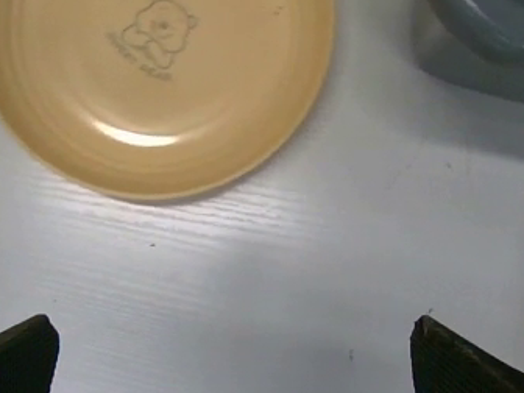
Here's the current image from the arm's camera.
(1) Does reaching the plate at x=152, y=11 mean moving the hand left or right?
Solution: Left.
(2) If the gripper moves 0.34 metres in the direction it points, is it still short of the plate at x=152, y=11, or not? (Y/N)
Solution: N.
